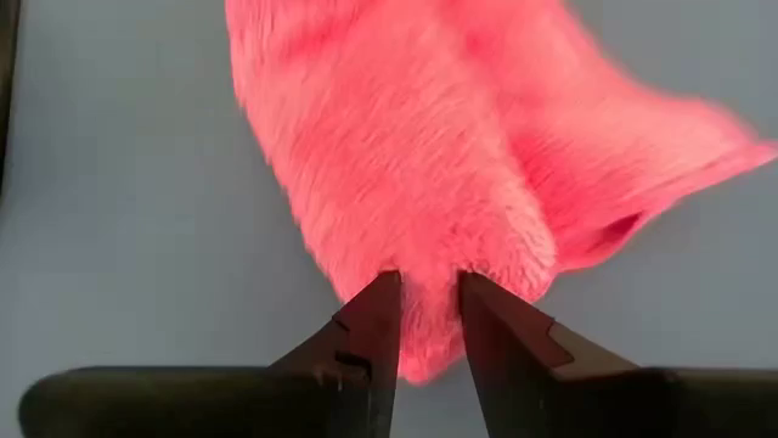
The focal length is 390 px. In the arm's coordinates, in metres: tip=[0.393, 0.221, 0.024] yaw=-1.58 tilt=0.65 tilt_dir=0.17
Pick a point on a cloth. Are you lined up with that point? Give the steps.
Cloth: at (547, 153)
Spot straight below the gripper: (428, 287)
Error right in the picture: about 0.038 m
Error up in the picture: about 0.040 m
Picture right, in the arm's axes = (cos(yaw), sin(yaw)) = (cos(-1.58), sin(-1.58)) = (-0.009, -1.000)
Picture up, in the arm's axes = (-sin(yaw), cos(yaw)) = (1.000, -0.009)
Move = error right * picture right + error up * picture up = 0.038 * (-0.009, -1.000) + 0.040 * (1.000, -0.009) = (0.040, -0.038) m
Target = tip + move = (0.393, 0.221) + (0.040, -0.038) = (0.433, 0.183) m
Distance to move = sqrt(0.040^2 + (-0.038)^2) = 0.055 m
Lined up (within 0.02 m)? 0.055 >= 0.02, so no
